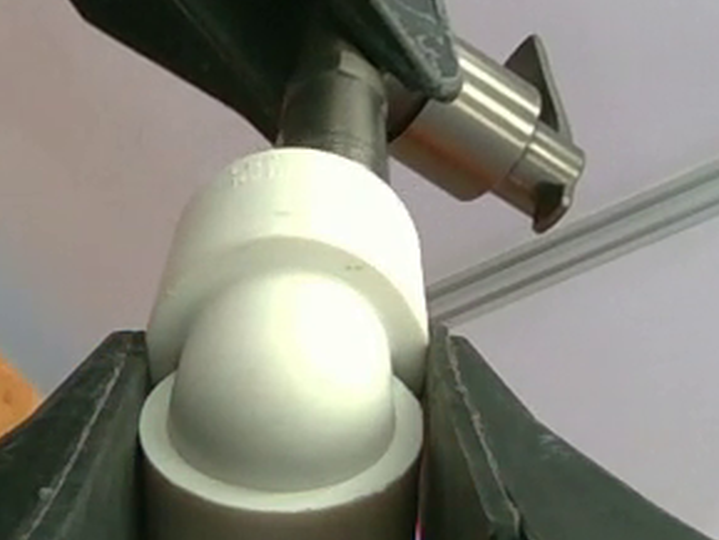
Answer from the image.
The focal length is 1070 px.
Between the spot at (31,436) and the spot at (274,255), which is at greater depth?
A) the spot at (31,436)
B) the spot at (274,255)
B) the spot at (274,255)
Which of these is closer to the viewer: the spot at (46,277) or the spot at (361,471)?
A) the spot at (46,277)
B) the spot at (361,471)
B) the spot at (361,471)
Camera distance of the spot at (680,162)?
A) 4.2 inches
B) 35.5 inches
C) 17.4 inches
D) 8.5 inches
B) 35.5 inches
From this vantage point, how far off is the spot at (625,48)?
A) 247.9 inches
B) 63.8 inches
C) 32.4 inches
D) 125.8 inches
C) 32.4 inches
